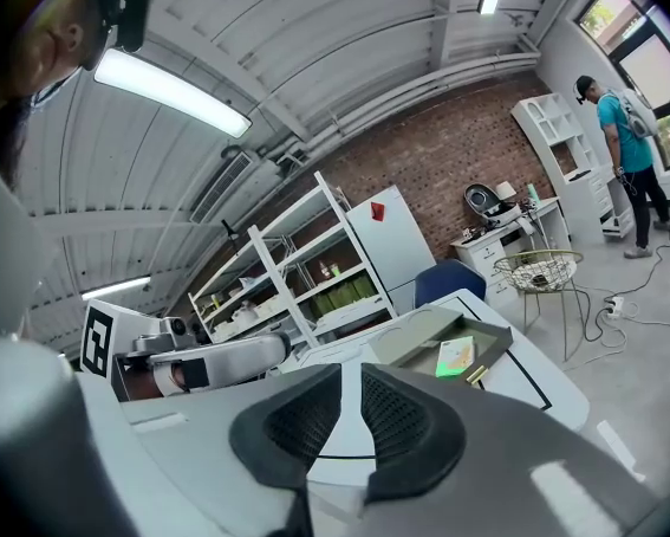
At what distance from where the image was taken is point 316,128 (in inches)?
80.79

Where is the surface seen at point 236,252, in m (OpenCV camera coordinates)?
(-1.228, -0.203, 2.119)

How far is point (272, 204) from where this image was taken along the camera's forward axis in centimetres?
258.7

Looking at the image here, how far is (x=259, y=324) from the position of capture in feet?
7.611

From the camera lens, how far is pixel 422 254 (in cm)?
147.5

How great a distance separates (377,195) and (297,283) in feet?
5.447

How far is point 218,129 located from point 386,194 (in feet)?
5.918

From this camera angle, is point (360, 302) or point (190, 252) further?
point (190, 252)

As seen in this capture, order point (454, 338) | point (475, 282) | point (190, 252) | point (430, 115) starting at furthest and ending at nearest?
point (190, 252), point (430, 115), point (475, 282), point (454, 338)

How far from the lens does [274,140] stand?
1937 mm

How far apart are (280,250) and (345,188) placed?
1.256m

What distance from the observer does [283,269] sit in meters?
2.061

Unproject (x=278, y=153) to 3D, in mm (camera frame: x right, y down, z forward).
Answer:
(-695, -1371, 1912)

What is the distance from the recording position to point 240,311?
234.8cm

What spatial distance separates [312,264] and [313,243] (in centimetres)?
73.2

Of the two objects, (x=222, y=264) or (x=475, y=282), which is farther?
(x=222, y=264)

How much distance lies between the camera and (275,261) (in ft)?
8.682

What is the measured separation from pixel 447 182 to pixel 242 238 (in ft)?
10.208

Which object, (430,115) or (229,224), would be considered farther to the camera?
(229,224)

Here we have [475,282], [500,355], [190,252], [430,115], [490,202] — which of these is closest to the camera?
[500,355]

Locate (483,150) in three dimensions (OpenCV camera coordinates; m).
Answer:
(1.793, -1.488, 1.550)

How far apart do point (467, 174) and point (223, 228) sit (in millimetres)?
3762

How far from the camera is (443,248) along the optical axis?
6.352ft
